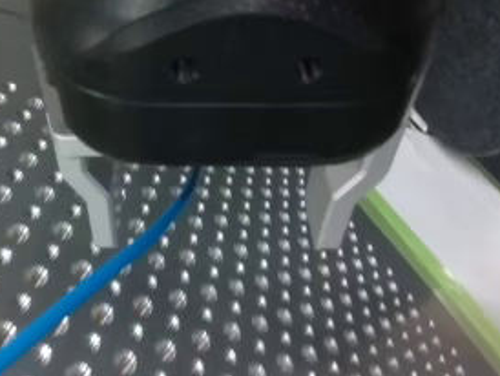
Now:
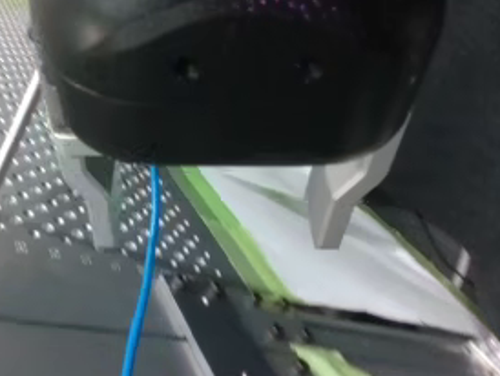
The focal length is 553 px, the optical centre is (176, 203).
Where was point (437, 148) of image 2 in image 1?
out of view
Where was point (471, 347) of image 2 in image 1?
hidden
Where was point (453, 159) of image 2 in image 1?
out of view
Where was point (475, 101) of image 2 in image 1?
out of view
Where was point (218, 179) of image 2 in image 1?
out of view
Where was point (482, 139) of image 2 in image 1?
out of view
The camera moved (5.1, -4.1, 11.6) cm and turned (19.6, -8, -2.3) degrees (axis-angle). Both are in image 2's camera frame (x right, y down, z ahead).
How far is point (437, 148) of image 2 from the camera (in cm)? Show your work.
In image 1: out of view, so can't triangulate
Depth ≈ 80.8 cm
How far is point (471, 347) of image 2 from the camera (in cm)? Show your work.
In image 1: hidden, so can't triangulate
Depth ≈ 56.9 cm
